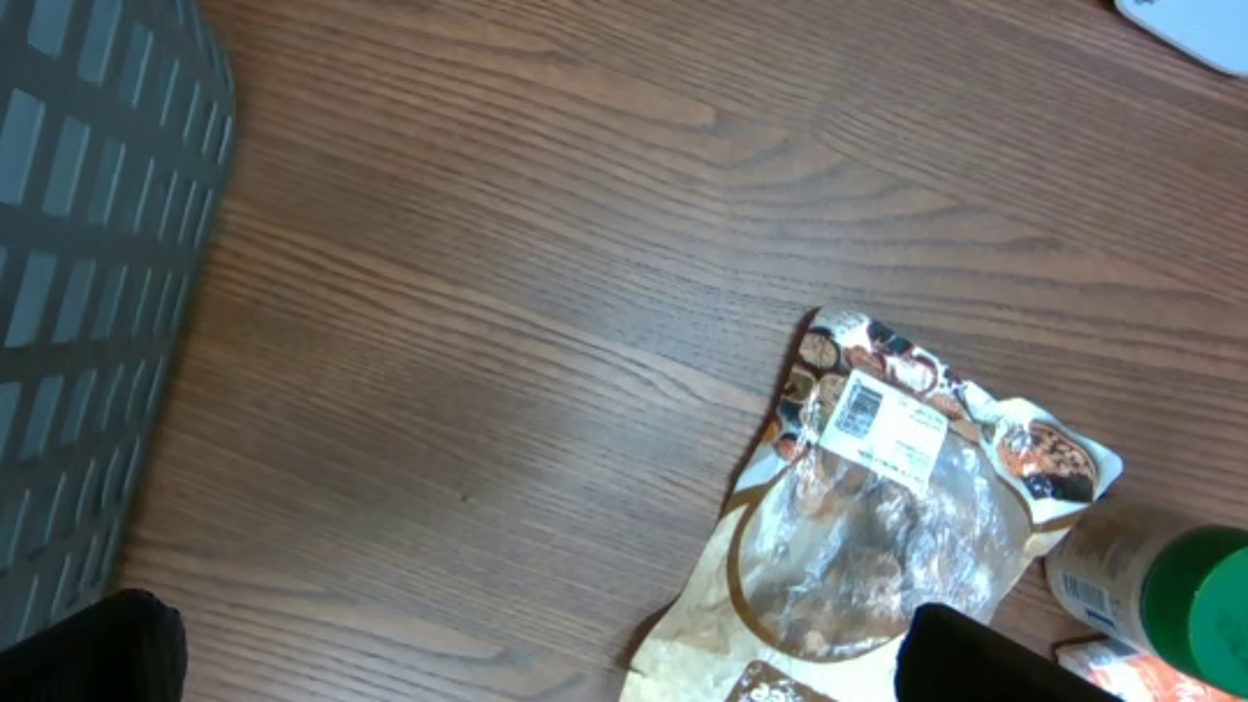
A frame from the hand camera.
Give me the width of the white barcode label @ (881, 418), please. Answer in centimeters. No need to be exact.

5 cm, roughly.

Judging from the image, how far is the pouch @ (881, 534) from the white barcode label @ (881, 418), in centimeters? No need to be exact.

Estimated: 5 cm.

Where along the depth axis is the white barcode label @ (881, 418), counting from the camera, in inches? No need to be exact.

The camera is 14 in from the white barcode label @ (881, 418).

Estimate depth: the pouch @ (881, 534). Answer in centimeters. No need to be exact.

34 cm.

